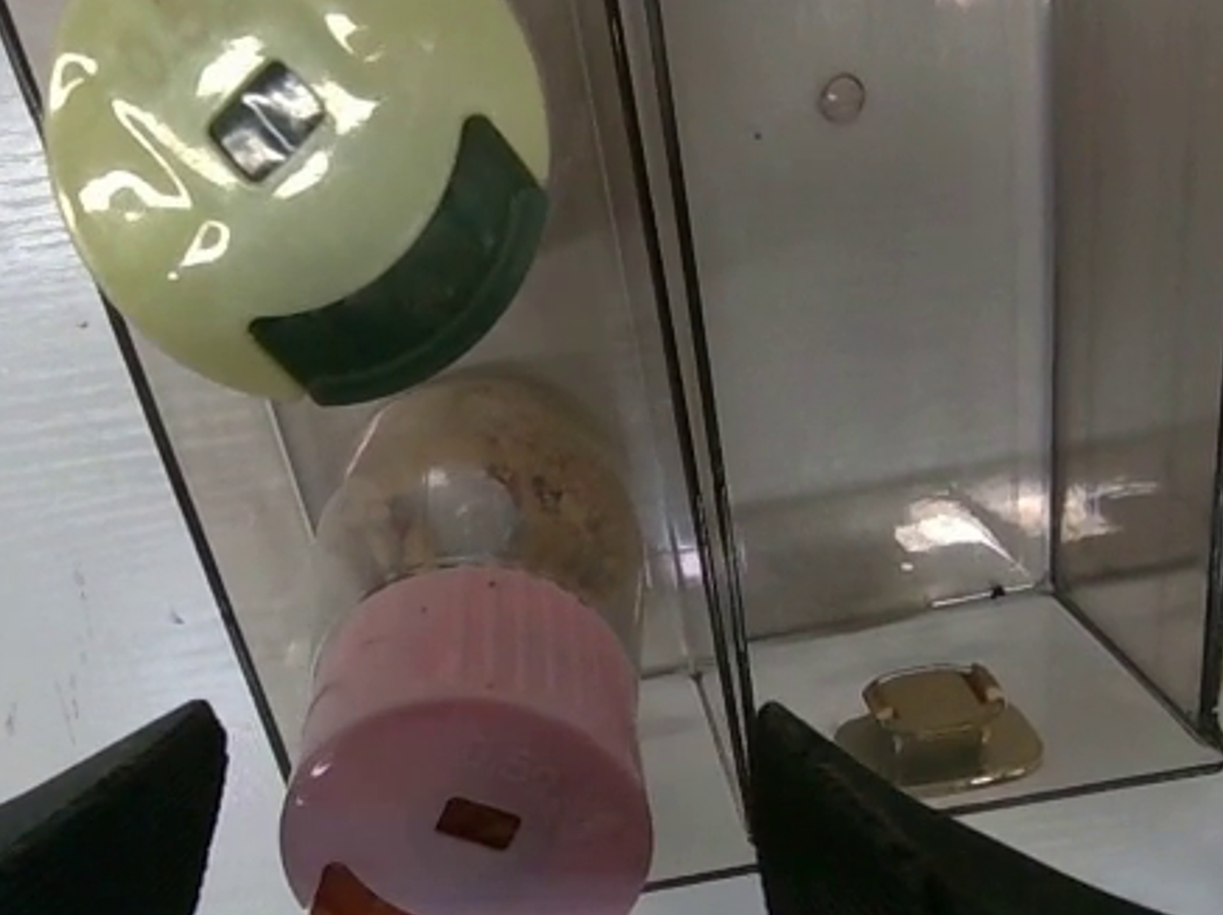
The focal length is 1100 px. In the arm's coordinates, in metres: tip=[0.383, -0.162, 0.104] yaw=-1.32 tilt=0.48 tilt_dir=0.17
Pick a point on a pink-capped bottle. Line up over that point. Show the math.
Pink-capped bottle: at (463, 821)
Going straight down, the gripper lands at: (478, 717)
Offset right in the image ≈ -0.001 m
Offset up in the image ≈ -0.005 m
Image right, in the arm's axes = (cos(yaw), sin(yaw)) = (cos(-1.32), sin(-1.32)) = (0.248, -0.969)
Image up, in the arm's axes = (-sin(yaw), cos(yaw)) = (0.969, 0.248)
Move = offset right × image right + offset up × image up = -0.001 × (0.248, -0.969) + (-0.005) × (0.969, 0.248) = (-0.005, 0.000) m
Target = tip + move = (0.383, -0.162) + (-0.005, 0.000) = (0.378, -0.162) m
Distance to move = √((-0.005)² + 0.000²) = 0.005 m
Lined up before moving (within 0.02 m)? 0.005 < 0.02, so yes
